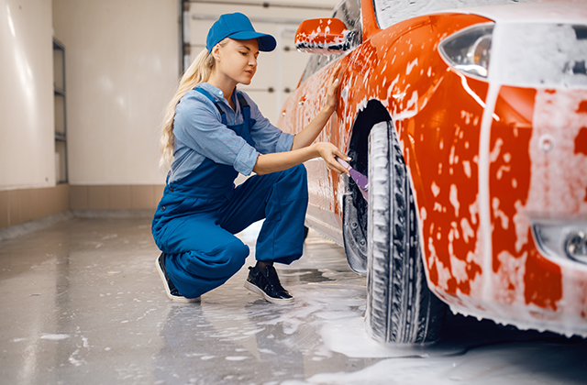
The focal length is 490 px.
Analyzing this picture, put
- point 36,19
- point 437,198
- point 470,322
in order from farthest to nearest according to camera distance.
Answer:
point 36,19
point 470,322
point 437,198

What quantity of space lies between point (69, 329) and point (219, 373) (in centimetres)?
66

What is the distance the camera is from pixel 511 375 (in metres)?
1.18

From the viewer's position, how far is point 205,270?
1.79m

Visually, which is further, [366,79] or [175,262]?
[175,262]

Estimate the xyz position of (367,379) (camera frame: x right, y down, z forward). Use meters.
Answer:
(0.18, 0.45, 1.16)

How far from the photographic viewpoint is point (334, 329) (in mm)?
1545

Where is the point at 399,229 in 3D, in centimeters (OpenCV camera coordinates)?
(25, 9, 116)

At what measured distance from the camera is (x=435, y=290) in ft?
3.56

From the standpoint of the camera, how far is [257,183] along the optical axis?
210 centimetres

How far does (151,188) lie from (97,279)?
12.9 feet

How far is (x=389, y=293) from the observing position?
1.19m

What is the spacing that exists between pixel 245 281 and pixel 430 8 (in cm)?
133

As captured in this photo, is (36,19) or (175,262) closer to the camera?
(175,262)

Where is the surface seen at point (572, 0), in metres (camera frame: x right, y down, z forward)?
(0.64, -0.44, 1.12)

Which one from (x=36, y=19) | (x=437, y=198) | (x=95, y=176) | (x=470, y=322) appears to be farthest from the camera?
(x=95, y=176)

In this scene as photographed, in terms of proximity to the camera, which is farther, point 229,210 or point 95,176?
point 95,176

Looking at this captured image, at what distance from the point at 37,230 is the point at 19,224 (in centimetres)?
20

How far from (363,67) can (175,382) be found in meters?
1.00

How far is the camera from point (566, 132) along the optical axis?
0.88 m

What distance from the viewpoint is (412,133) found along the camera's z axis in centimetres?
110

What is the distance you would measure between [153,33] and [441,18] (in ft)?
18.5

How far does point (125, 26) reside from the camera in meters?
6.05
